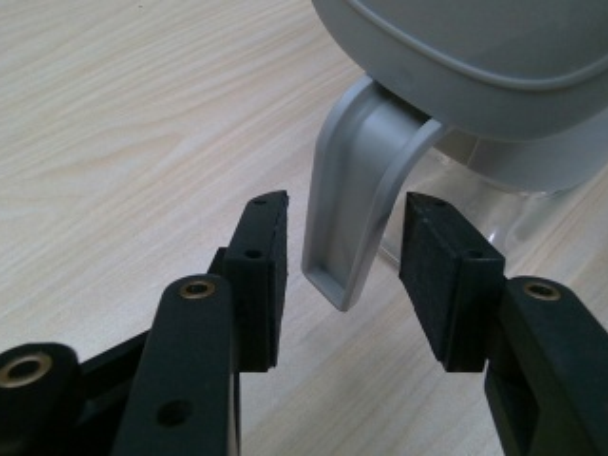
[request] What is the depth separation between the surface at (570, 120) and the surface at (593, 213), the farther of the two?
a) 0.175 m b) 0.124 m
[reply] b)
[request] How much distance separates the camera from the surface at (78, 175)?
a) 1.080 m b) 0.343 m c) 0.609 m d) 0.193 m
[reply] d)
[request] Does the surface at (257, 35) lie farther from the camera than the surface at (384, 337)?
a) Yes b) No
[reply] a)
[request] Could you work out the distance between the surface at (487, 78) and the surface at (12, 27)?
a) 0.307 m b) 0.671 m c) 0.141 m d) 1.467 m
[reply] a)
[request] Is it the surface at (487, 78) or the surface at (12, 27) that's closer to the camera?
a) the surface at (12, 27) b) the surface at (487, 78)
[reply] b)
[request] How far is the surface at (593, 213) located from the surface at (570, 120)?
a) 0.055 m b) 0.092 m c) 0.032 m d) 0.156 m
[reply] d)
